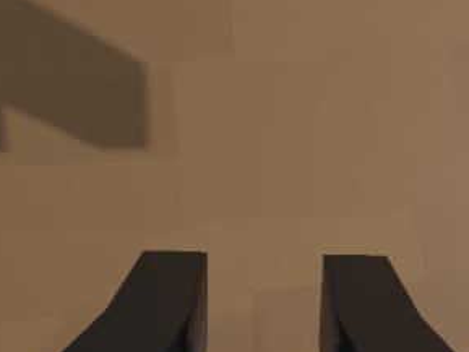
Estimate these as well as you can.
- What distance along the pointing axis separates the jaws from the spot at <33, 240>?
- Ignoring sideways offset, the spot at <33, 240> is ahead of the fingertips along the approach axis by 2.9 cm.
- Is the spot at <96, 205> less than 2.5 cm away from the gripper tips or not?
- no
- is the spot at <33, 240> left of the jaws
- yes
